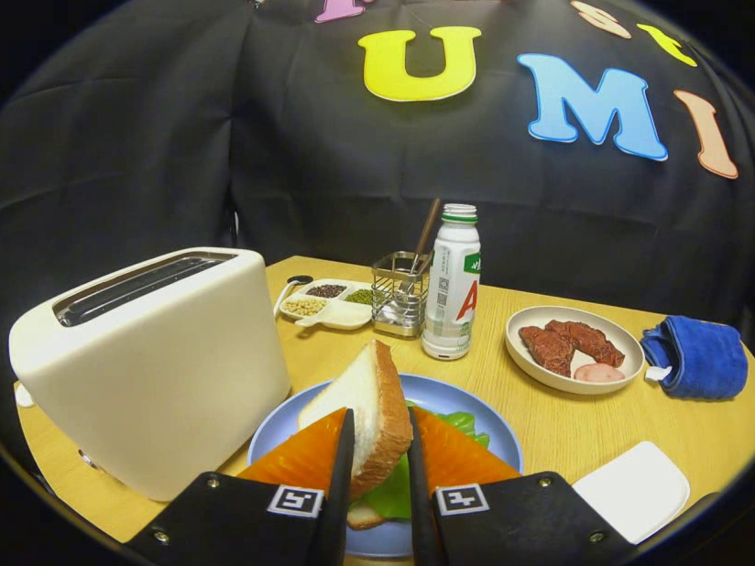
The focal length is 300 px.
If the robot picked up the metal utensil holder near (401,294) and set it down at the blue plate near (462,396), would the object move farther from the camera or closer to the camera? closer
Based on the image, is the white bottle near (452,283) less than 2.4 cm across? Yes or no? no
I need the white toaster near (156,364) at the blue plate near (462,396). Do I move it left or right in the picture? right
